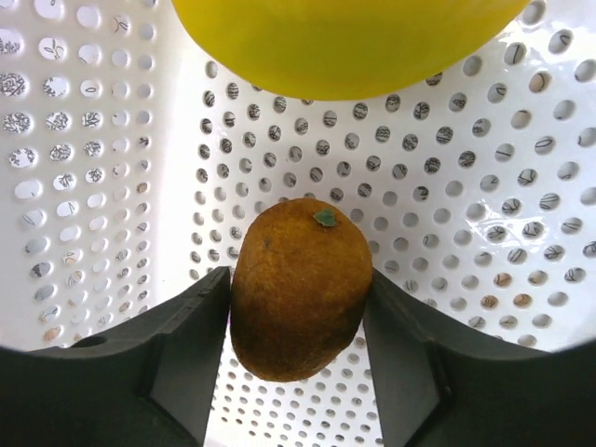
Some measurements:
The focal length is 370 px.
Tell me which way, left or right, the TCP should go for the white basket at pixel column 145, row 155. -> left
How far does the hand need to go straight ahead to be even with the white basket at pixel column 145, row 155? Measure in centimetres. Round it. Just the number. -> 5
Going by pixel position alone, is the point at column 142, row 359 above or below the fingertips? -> below
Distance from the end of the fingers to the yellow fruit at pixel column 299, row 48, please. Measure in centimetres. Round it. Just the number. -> 8
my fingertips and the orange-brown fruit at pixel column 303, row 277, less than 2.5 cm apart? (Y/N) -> N
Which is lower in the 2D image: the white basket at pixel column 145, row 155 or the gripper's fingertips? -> the gripper's fingertips
